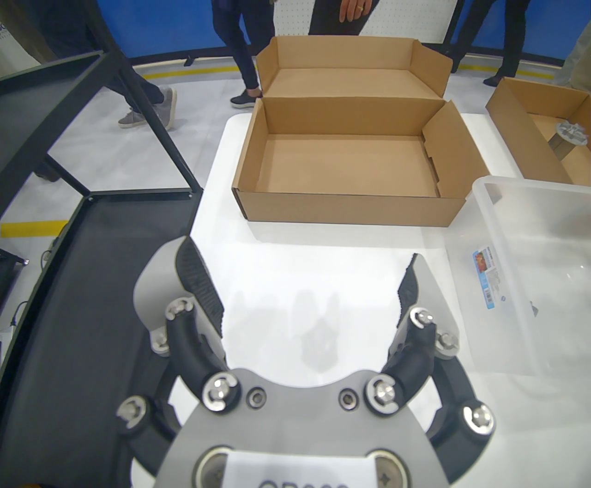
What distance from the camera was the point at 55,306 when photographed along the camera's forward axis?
0.481 m

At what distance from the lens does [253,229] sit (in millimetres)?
315

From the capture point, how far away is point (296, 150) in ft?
1.275

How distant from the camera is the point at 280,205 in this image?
28.4 centimetres

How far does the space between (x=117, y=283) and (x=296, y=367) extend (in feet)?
1.628

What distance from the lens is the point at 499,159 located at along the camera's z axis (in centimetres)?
36.2

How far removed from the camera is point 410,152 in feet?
1.253

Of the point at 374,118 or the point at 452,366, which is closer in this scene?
the point at 452,366

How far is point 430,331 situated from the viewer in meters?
0.078

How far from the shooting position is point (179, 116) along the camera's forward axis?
146.7cm

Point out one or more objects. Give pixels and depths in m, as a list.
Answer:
- empty open cardboard box [346,203]: 0.271 m
- black metal cart [69,287]: 0.506 m

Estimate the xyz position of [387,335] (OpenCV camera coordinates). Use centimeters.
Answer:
(10.5, 10.0, 24.4)

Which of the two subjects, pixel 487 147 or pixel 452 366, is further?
pixel 487 147

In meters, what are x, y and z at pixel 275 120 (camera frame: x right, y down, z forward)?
(-0.032, -0.224, 0.388)

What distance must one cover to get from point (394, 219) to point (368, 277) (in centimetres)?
8.7

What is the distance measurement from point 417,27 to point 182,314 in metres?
2.425

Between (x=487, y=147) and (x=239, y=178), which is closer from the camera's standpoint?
(x=239, y=178)

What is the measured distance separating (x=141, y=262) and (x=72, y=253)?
0.728 ft
